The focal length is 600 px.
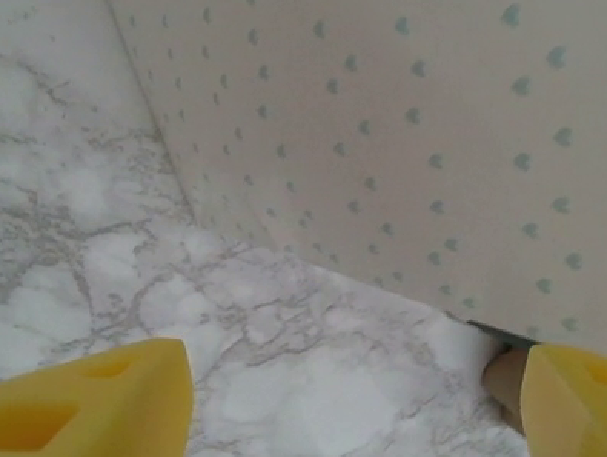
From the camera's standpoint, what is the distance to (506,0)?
92 mm

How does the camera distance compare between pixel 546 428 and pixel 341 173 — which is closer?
pixel 546 428

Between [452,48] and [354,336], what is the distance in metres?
0.205

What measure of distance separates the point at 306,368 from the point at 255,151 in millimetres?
139

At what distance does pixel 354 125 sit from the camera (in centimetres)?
13.1

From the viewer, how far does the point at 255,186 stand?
0.567 ft

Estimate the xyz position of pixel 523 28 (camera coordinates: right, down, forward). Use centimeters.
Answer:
(3.6, -3.2, 9.3)

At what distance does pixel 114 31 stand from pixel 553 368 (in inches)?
6.66

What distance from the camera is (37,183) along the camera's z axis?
0.187m

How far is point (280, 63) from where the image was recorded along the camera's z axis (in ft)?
0.449

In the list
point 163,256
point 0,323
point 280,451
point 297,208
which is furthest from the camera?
point 280,451

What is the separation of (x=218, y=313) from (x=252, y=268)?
0.022 metres

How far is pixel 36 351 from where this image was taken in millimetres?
195

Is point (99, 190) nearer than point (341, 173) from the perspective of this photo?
No

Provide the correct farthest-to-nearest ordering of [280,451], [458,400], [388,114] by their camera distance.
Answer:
[458,400] > [280,451] > [388,114]

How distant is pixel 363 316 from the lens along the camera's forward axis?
29.3 cm

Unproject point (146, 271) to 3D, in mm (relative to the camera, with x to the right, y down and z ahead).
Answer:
(-54, 15, 215)

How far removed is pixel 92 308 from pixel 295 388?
103 millimetres

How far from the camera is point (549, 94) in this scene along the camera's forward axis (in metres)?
0.095

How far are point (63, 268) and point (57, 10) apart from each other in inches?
3.13

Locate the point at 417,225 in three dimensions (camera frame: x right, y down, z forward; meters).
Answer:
(0.026, -0.001, 0.134)

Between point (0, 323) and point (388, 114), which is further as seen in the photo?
point (0, 323)

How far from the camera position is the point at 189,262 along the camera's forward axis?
0.226 metres
